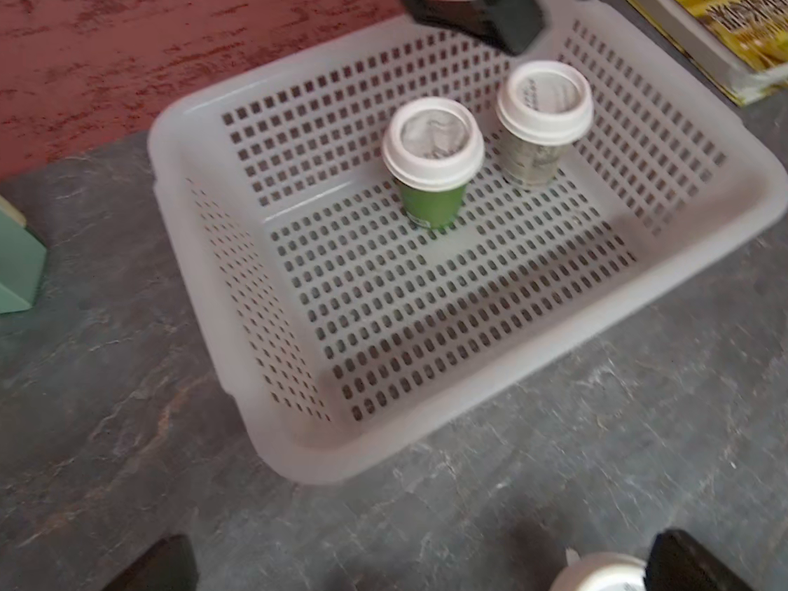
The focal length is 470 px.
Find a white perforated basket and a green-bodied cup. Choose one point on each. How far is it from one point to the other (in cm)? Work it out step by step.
White perforated basket: at (372, 322), depth ≈ 35.6 cm
Green-bodied cup: at (433, 138), depth ≈ 34.6 cm
Gap in the image plane ≈ 13.5 cm
Depth gap = 35.6 − 34.6 = 1.0 cm
Total distance = √(gap in the image plane² + depth gap²) = √(13.5² + 1.0²) = 13.5 cm
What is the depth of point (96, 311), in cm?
36.6
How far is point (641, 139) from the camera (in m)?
0.37
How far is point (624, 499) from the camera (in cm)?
30.5
